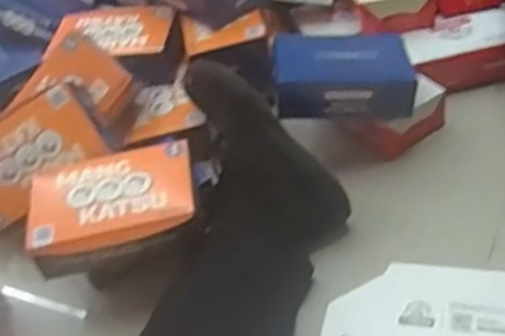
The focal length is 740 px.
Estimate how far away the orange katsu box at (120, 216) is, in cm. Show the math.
Edge pixels: (24, 235), (194, 189)
Actual size ≈ 19.9 cm
Apparent size = √((194 - 24)² + (235 - 189)²) = 176 px
Distance = focal length × actual size / apparent size = 740 × 19.9 / 176 = 83.7 cm
